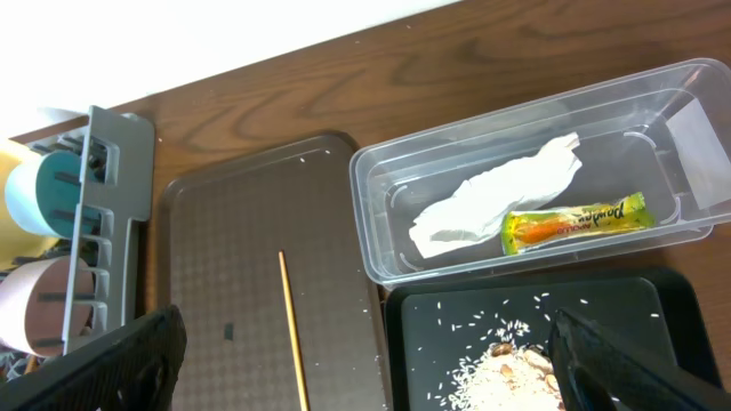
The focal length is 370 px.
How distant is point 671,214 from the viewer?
1.174 ft

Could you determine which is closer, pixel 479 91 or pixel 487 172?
pixel 487 172

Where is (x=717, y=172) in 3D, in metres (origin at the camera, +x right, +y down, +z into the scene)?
(0.305, -0.027, 0.315)

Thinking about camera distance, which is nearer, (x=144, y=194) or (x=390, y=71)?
(x=390, y=71)

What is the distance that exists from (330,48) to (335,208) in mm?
236

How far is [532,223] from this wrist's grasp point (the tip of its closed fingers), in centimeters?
32.6

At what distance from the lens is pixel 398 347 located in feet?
1.305

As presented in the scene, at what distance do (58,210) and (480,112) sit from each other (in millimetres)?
539

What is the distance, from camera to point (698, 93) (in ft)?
1.054

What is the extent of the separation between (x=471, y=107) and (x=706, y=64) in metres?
0.209

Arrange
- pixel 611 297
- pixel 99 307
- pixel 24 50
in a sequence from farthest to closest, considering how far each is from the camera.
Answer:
pixel 24 50 → pixel 99 307 → pixel 611 297

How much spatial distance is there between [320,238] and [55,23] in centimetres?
42.0

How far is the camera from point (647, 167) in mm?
375

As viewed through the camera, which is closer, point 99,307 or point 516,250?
point 516,250

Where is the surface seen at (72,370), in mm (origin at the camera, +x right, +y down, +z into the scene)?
(-49, 28, 62)

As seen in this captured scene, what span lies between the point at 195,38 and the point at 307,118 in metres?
0.187

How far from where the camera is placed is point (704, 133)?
0.321 metres

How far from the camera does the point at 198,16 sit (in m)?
0.467

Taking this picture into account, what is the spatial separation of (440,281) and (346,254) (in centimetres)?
11.4

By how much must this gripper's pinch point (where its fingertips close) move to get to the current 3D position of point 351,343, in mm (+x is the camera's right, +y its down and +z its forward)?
(-12, 121, 319)

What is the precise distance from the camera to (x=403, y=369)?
393mm

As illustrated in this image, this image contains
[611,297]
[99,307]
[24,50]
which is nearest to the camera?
[611,297]

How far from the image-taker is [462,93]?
1.491 feet

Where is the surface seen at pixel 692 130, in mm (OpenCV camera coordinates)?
(301, -67, 334)

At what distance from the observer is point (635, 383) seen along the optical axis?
0.218 ft

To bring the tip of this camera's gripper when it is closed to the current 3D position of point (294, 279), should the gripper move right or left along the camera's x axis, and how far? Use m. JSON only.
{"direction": "left", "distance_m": 0.082}

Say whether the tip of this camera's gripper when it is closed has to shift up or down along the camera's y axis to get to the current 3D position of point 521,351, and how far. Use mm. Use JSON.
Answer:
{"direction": "down", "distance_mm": 111}
